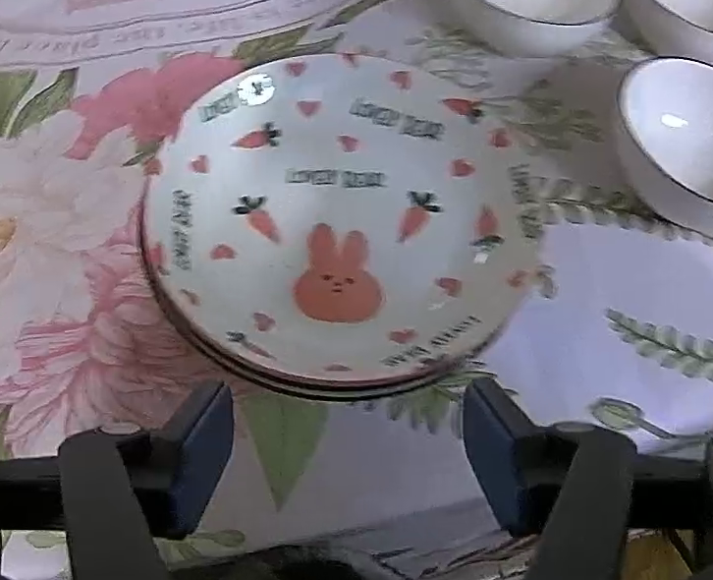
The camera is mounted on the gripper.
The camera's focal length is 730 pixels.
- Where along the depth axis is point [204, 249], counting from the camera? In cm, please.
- Around 37.0 centimetres.
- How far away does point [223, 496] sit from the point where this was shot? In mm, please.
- Around 336 millimetres.
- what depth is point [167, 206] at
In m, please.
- Around 0.363 metres.
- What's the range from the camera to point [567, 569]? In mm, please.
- Around 69 millimetres.
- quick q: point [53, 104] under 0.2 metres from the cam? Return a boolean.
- False
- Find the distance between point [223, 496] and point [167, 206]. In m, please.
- Around 0.147 metres.
